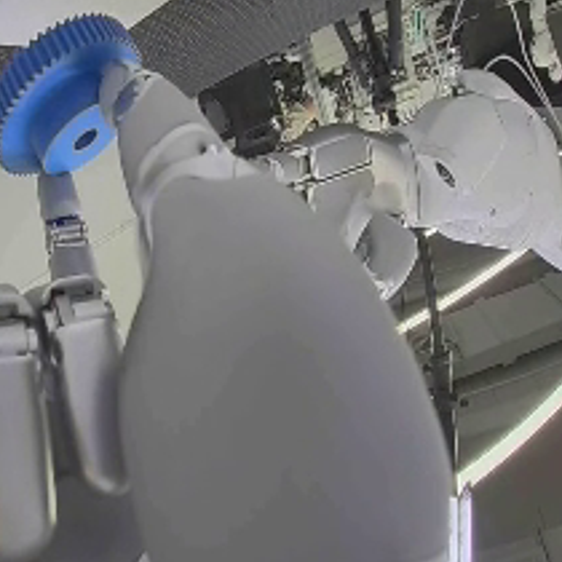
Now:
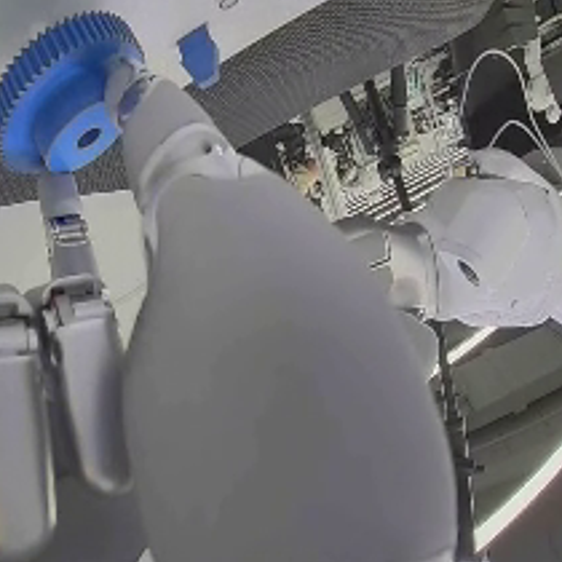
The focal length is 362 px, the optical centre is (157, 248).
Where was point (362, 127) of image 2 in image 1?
[357, 60]
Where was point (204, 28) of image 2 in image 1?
out of view
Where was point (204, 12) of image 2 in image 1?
out of view
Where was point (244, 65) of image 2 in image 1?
out of view
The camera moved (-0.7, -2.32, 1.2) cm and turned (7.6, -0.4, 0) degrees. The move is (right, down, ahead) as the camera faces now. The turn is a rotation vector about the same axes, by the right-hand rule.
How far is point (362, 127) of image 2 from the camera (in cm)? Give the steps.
Match in image 1: (357, 60)
Lens distortion: too large to triangulate
Depth by eye ≈ 66.0 cm
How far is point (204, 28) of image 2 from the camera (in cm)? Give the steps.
Match in image 1: out of view, so can't triangulate
Depth by eye ≈ 19.0 cm
